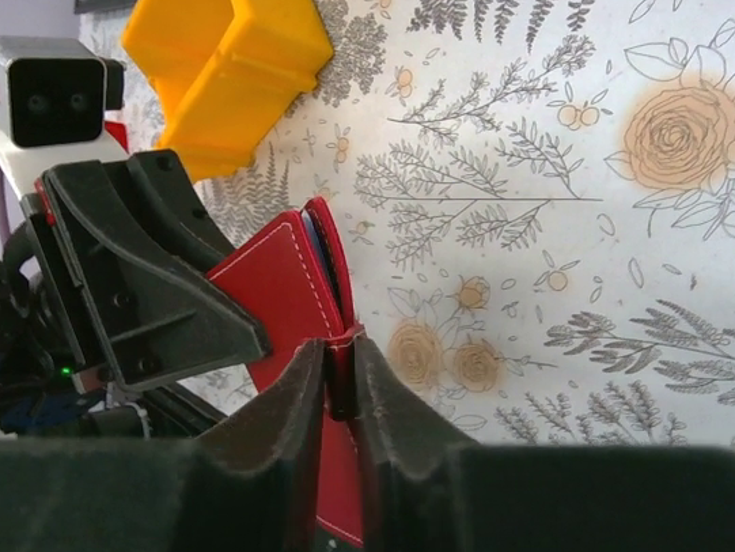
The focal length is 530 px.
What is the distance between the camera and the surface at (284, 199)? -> 15.6 inches
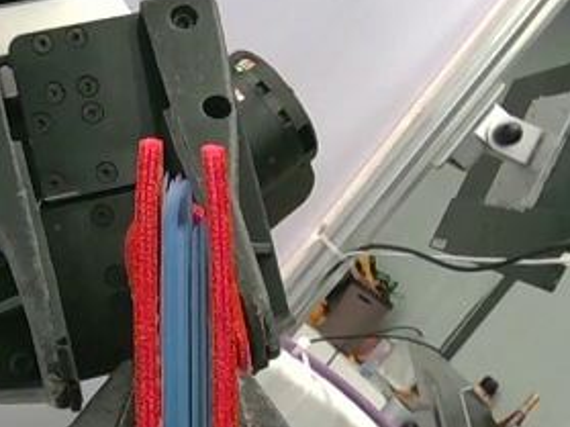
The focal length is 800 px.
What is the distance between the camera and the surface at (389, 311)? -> 122.8 inches
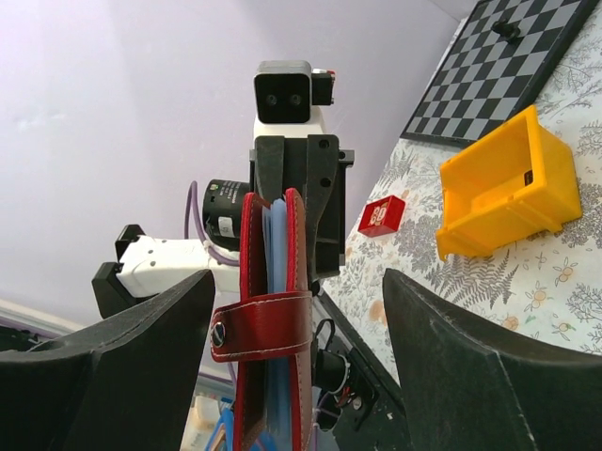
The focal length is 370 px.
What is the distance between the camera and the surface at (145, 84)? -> 30.0 inches
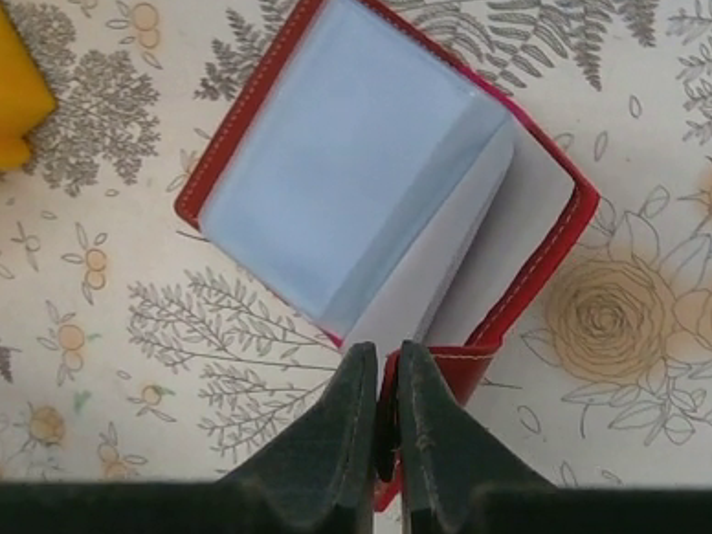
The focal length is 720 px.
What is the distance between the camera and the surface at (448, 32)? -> 9.0 inches
